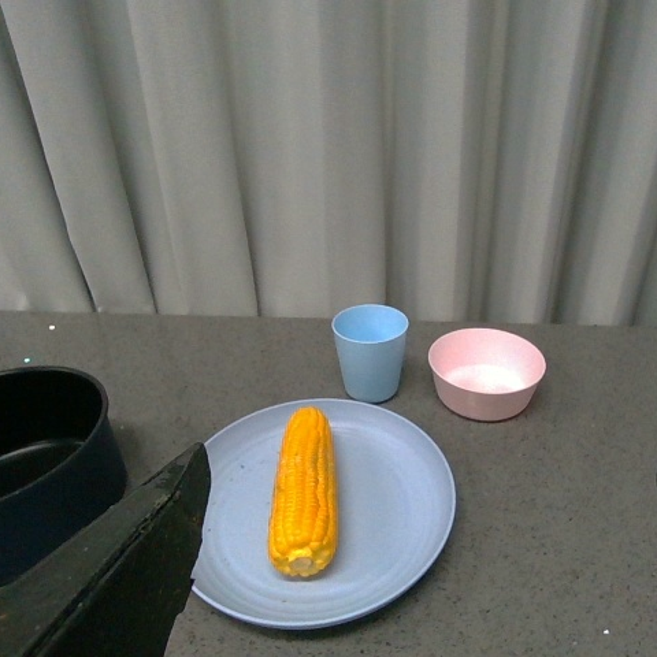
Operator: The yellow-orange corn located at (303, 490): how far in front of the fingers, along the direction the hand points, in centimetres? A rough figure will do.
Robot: 21cm.
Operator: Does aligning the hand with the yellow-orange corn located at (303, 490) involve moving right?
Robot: Nope.
